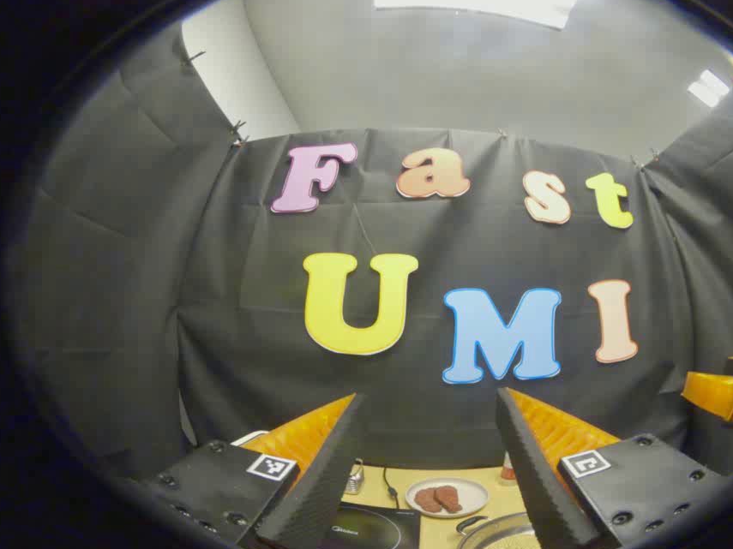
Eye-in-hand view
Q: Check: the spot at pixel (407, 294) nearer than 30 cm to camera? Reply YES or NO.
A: NO
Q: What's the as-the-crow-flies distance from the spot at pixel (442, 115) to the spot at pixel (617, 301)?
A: 213.3 cm
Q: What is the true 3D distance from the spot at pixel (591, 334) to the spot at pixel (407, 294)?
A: 60.1 cm
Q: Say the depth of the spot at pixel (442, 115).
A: 191.1 cm
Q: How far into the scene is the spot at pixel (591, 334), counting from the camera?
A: 60.4 cm
